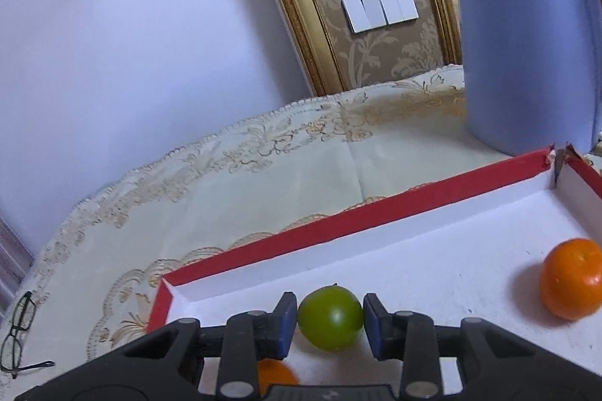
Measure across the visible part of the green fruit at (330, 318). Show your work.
True size ≈ 3.2 cm
Endpoints: (316, 289), (346, 349)
Size in the image = √((346 - 316)² + (349 - 289)²) = 67 px
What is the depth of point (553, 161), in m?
0.186
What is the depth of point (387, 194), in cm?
25.8
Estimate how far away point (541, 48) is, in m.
0.171
